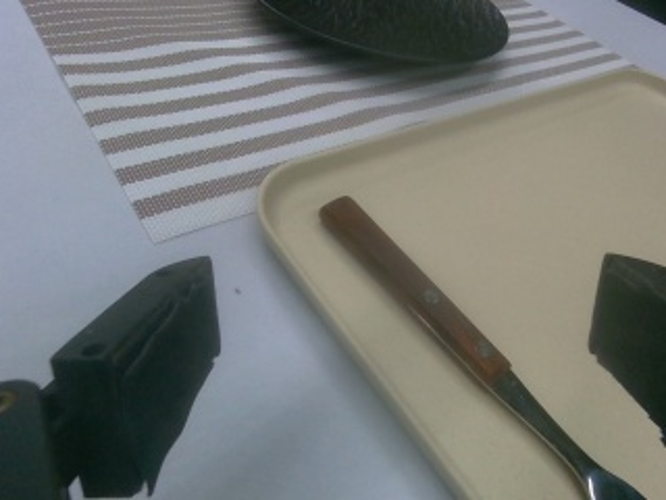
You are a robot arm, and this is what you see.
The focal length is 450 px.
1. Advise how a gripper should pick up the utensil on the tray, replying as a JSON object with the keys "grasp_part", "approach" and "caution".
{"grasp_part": "the brown wooden handle", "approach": "come down from above with the fingers closing across the handle's narrow width", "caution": "avoid pressing the fingertips hard into the tray or bumping its raised rim"}
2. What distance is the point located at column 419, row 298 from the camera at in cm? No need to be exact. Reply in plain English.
From the lens, the point located at column 419, row 298 is about 17 centimeters away.
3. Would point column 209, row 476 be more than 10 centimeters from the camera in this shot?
yep
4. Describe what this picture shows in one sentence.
A metal utensil with a brown wooden handle lies on a cream-coloured tray on a white table, with a striped placemat and a dark, textured dish behind it and black gripper fingers at the left and right edges.
